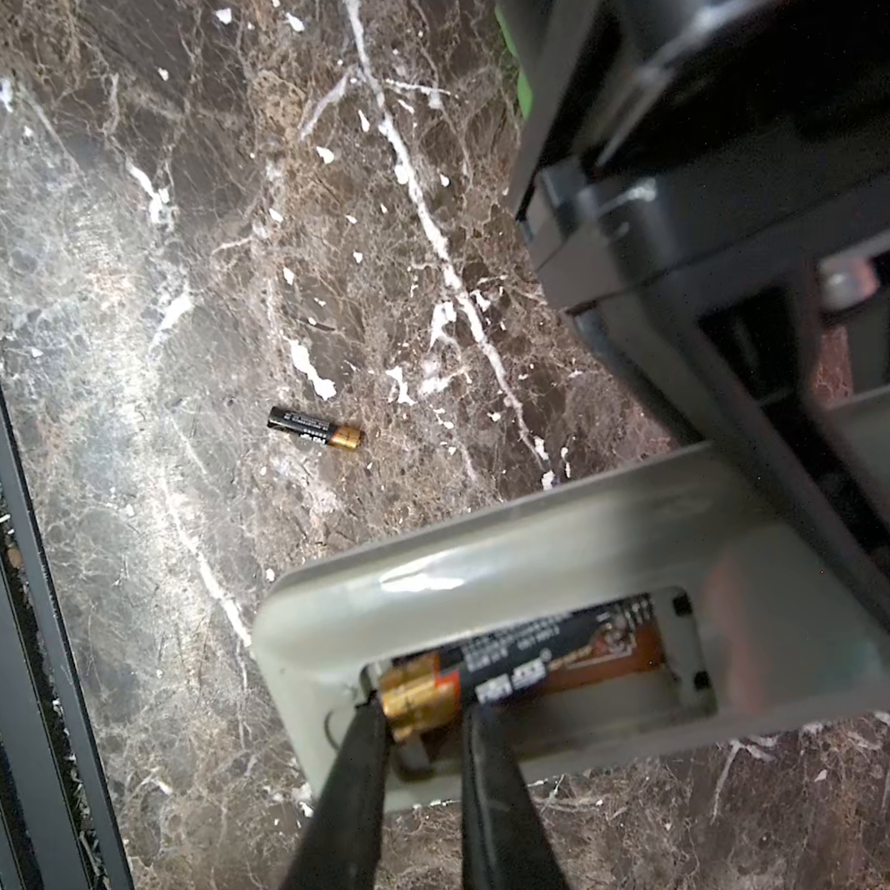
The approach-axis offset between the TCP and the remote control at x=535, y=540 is 1.2 centimetres.
